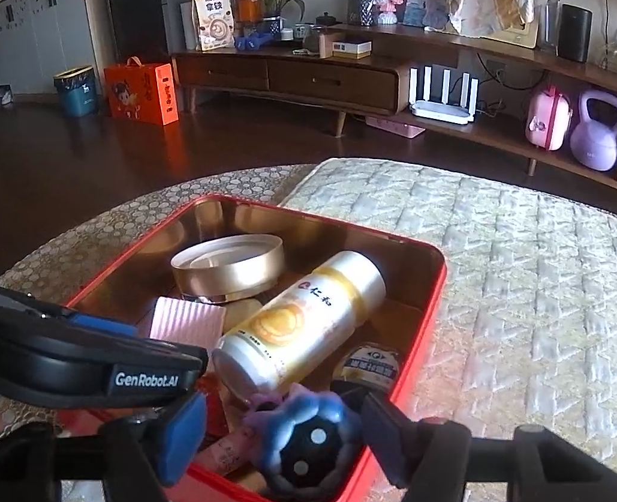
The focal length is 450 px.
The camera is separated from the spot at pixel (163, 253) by 0.29 metres.
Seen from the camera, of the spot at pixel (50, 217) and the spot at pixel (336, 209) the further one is the spot at pixel (50, 217).
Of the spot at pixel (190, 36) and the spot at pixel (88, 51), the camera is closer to the spot at pixel (190, 36).
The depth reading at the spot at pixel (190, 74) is 1.99 metres.
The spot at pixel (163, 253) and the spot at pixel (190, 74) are 1.96 metres apart.
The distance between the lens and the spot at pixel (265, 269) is 0.27 metres.
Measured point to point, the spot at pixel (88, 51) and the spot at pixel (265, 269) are 2.71 metres apart.
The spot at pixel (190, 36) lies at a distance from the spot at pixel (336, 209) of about 1.92 metres.
